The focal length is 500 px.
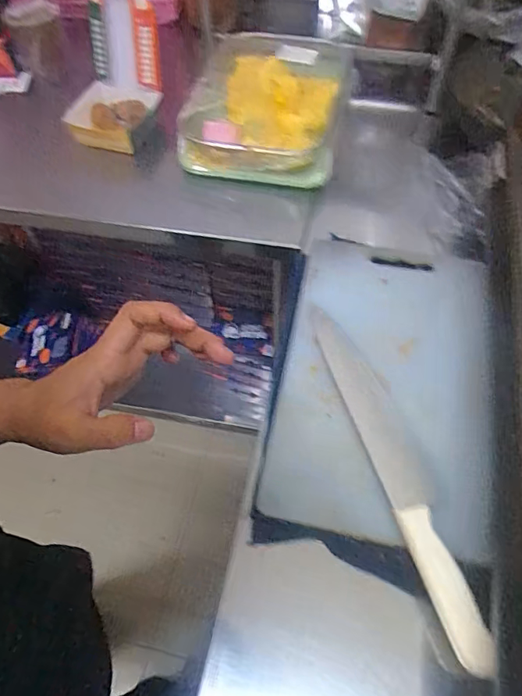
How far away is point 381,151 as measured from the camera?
1016 millimetres

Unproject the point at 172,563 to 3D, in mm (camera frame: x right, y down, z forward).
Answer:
(-232, 566, 1300)

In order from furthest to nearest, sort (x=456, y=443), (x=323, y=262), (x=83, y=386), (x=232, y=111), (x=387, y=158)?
(x=387, y=158) > (x=232, y=111) > (x=323, y=262) > (x=456, y=443) > (x=83, y=386)

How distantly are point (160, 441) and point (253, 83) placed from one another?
98.2 cm

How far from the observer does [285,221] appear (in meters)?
0.765

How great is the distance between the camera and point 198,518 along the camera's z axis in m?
1.351

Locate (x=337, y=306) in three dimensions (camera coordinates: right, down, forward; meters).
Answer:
(0.092, -0.049, 0.599)

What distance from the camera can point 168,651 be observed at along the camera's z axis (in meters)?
1.175

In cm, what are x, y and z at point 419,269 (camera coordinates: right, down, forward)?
(19.8, -9.8, 62.5)

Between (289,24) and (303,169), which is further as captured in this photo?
(289,24)

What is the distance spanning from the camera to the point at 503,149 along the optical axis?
1.922 ft

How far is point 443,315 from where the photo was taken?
591 millimetres

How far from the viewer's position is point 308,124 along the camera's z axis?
2.376 ft

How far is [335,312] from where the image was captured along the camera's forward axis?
59.6 cm

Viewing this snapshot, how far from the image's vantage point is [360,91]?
950mm

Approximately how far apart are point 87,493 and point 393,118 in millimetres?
1197

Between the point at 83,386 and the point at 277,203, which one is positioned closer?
the point at 83,386

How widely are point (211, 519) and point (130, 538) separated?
222 millimetres

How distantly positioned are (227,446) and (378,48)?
3.293 ft

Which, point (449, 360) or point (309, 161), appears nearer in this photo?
point (449, 360)

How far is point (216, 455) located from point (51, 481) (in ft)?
1.528

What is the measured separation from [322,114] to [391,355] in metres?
0.393

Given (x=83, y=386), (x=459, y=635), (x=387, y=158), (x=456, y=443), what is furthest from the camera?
(x=387, y=158)
